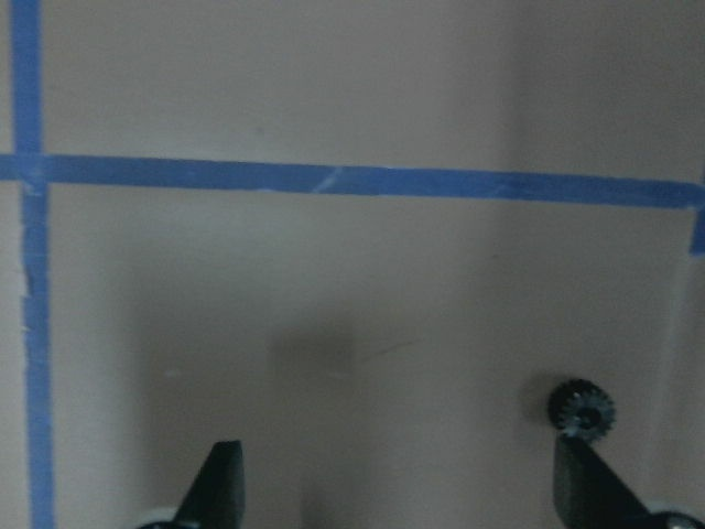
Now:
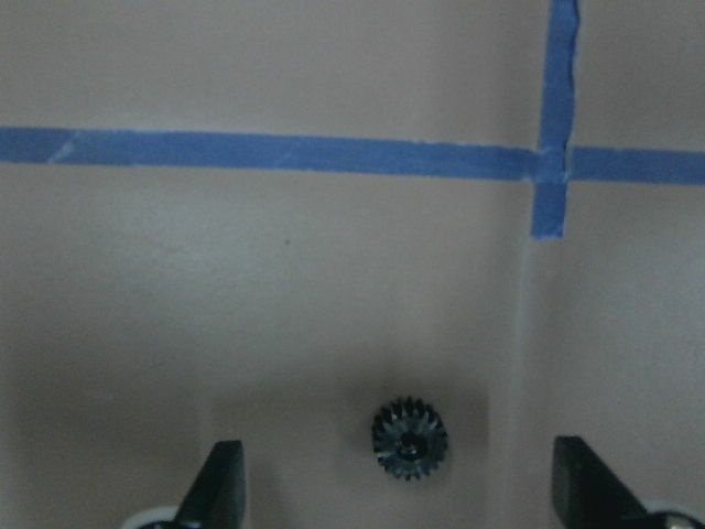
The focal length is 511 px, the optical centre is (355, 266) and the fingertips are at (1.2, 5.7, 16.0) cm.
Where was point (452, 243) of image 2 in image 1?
[625, 258]
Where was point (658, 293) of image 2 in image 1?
out of view
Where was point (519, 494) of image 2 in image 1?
[662, 456]
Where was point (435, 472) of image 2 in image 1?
[604, 437]
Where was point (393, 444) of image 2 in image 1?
[573, 416]
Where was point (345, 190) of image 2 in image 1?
[544, 214]
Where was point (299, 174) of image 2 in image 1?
[510, 202]
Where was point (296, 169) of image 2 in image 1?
[509, 198]
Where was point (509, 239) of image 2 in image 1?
[671, 256]
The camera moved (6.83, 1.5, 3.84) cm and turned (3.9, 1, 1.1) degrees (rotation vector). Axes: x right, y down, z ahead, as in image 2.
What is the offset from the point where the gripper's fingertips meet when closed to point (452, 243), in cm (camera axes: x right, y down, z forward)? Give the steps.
Same point in image 1: (625, 258)
Lens distortion: small
With the camera's turn undone = (625, 258) rotated by (-3.9, -1, -1.1) degrees = (614, 288)
Parallax in x = 614 - 452 = 162 px
Pixels from centre = 614 - 355 = 259 px
Depth = (focal length * move right - pixels from centre * move ahead) / parallax = (511 * 6.83 - 259 * 3.84) / 162 = (3490.13 - 994.56) / 162 = 2495.57 / 162 = 15.4 cm
Right of the camera = (x - centre x) * depth / focal length = (452 - 355) * 15.4 / 511 = 2.9 cm
Down from the camera = (y - centre y) * depth / focal length = (243 - 266) * 15.4 / 511 = -0.7 cm
Offset = (right, down, depth) - fingertips = (2.9, -0.7, 15.4) - (1.2, 5.7, 16.0) = (1.7, -6.4, -0.6) cm
If I closed now, would that point be between the fingertips? no
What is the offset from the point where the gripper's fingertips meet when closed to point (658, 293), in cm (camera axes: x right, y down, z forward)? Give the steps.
Same point in image 1: out of view, so can't triangulate
Estimated depth ≈ 15.7 cm
Right of the camera = (x - centre x) * depth / focal length = (658 - 355) * 15.7 / 511 = 9.3 cm
Down from the camera = (y - centre y) * depth / focal length = (293 - 266) * 15.7 / 511 = 0.8 cm
Offset = (right, down, depth) - fingertips = (9.3, 0.8, 15.7) - (1.2, 5.7, 16.0) = (8.1, -4.9, -0.3) cm
If I closed now, would that point be between the fingertips? no
